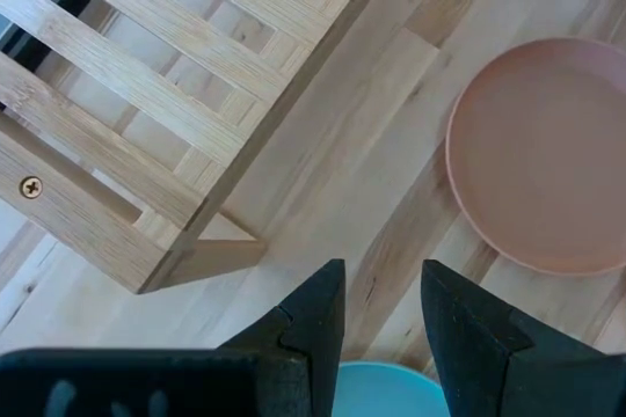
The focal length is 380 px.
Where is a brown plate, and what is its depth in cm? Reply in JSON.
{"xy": [568, 144], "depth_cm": 30.7}
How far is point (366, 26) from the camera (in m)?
0.319
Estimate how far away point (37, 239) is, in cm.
30.5
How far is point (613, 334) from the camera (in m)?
0.293
